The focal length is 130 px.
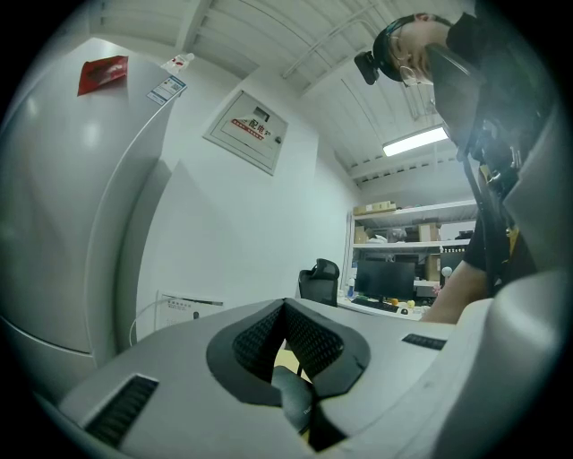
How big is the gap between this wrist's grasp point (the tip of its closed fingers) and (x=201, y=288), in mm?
623

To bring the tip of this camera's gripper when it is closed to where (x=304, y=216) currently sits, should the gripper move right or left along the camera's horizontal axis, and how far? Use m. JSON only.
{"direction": "right", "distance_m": 0.135}

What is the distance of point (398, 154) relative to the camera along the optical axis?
1.607 metres

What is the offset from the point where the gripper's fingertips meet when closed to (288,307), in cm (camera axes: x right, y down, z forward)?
(-0.6, 0.6, -1.4)

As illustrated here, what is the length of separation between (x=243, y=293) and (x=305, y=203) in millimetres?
759

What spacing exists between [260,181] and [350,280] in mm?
1410

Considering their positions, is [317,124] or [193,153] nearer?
[193,153]

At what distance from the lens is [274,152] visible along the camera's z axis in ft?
2.804

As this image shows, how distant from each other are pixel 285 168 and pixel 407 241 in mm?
2117

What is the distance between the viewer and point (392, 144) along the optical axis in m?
1.138

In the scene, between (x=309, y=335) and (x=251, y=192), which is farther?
(x=251, y=192)

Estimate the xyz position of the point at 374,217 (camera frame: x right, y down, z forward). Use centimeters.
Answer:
(122.4, -18.2, 165.8)

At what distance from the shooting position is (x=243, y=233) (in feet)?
2.274

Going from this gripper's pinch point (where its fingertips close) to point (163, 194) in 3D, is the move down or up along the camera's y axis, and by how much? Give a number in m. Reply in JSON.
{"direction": "up", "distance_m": 0.209}

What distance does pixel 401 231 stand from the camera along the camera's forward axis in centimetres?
176.5

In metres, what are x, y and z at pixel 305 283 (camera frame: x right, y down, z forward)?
(0.147, 0.392, 0.950)

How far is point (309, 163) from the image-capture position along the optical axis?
1093mm

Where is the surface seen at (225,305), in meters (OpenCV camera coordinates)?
(-0.305, 0.377, 0.596)

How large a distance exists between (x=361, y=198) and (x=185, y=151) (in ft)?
9.155

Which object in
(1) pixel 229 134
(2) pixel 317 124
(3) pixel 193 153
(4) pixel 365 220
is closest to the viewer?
(3) pixel 193 153

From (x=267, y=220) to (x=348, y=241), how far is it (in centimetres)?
147.6

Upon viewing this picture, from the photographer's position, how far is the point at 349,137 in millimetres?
1652

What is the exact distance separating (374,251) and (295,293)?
163.4 centimetres

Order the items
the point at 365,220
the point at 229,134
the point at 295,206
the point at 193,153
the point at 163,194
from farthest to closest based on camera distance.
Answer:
the point at 365,220, the point at 295,206, the point at 229,134, the point at 193,153, the point at 163,194

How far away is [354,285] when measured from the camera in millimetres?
1370

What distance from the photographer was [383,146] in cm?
122.0

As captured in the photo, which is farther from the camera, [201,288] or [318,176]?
[318,176]
